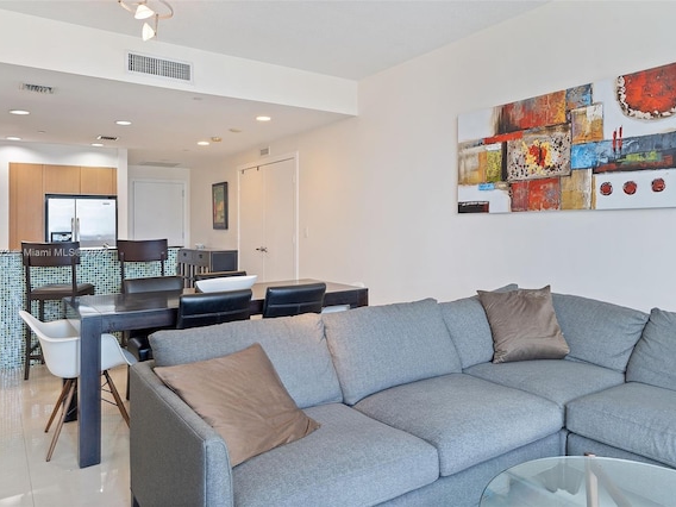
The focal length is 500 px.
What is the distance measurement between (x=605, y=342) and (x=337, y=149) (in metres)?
3.49

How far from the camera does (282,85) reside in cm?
465

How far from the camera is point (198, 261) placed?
789 cm

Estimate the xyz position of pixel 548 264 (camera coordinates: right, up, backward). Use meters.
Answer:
(1.46, -0.08, -3.47)

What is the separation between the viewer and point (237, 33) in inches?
151

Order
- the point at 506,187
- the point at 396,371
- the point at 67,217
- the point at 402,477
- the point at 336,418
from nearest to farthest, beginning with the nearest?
the point at 402,477 < the point at 336,418 < the point at 396,371 < the point at 506,187 < the point at 67,217

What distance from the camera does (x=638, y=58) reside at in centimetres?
297

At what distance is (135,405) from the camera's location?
2.06 metres

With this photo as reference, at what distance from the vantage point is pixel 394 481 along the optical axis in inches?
67.7

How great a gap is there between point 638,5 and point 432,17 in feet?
4.24

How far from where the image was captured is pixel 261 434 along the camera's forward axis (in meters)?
1.73

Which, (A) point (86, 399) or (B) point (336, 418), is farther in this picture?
(A) point (86, 399)

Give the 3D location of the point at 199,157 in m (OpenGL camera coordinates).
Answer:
(-2.26, 1.56, -8.14)

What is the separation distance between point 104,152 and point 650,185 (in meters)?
7.01

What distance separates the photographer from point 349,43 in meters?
4.06

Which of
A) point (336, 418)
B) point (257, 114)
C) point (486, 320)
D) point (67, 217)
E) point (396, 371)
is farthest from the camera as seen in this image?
point (67, 217)

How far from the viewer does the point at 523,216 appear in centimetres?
360

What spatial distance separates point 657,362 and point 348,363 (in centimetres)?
155

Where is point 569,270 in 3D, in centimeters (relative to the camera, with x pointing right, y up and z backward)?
(155, -12, -334)

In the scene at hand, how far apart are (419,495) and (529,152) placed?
2.53m

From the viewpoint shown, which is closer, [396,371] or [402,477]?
[402,477]

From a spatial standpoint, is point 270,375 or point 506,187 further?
point 506,187

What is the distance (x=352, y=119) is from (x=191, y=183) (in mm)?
5226
